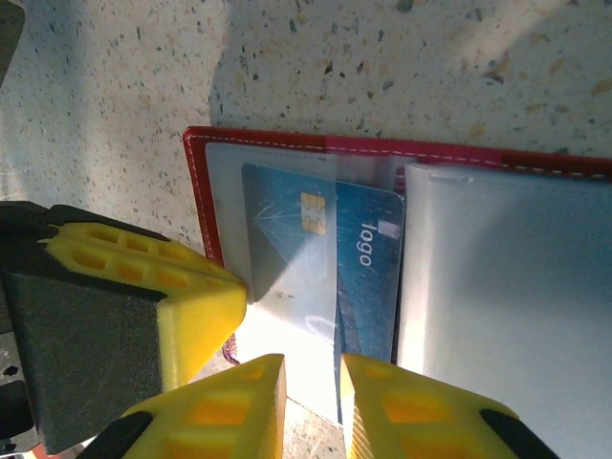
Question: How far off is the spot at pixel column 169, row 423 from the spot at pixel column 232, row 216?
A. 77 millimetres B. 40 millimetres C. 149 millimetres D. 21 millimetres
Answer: A

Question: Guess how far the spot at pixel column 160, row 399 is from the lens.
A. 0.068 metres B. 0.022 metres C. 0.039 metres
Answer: A

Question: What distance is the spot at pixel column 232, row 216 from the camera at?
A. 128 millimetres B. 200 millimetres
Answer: A

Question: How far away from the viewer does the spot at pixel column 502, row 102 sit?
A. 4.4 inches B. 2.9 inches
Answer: B

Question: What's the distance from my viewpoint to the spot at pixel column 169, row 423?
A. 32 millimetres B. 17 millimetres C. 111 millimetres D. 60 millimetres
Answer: D

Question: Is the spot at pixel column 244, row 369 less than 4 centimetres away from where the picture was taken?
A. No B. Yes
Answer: A

